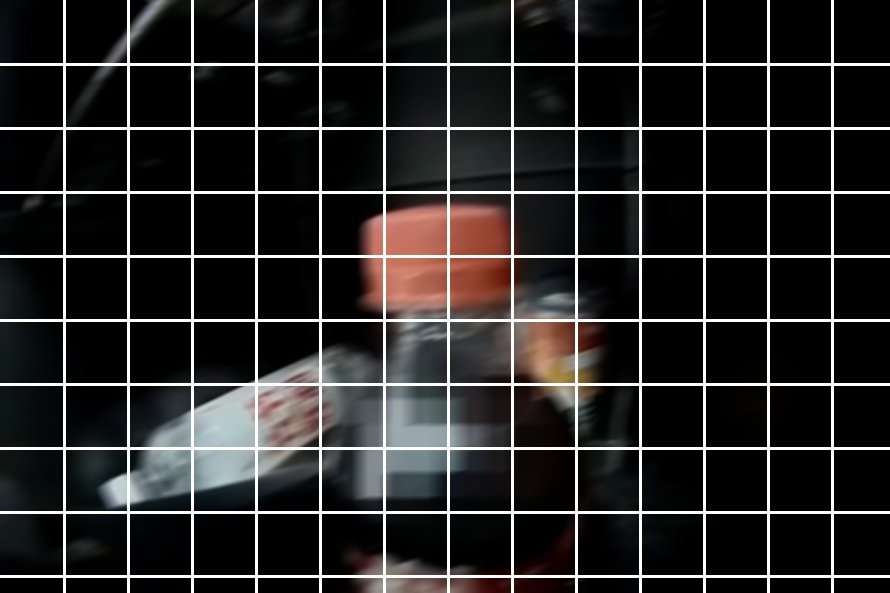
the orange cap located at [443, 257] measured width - 2.0 cm.
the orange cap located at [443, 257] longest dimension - 3.1 cm.
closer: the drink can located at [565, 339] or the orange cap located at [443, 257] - The orange cap.
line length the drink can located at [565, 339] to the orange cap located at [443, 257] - 16.7 cm.
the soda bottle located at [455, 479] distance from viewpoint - 6.1 cm.
